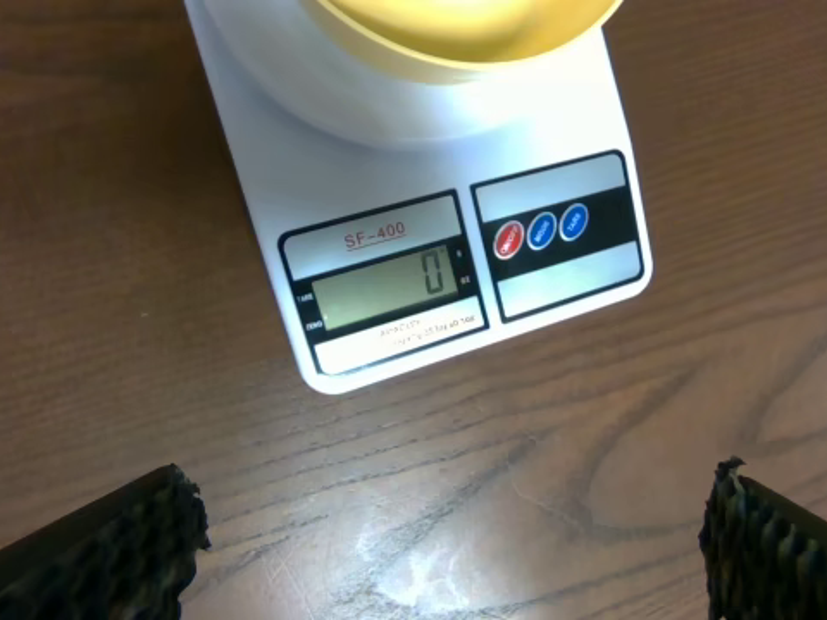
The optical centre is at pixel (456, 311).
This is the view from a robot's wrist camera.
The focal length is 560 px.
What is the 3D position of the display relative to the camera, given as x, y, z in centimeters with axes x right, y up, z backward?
(-1.8, 1.1, -20.9)

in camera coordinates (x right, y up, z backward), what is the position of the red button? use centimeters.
(2.1, 3.0, -21.9)

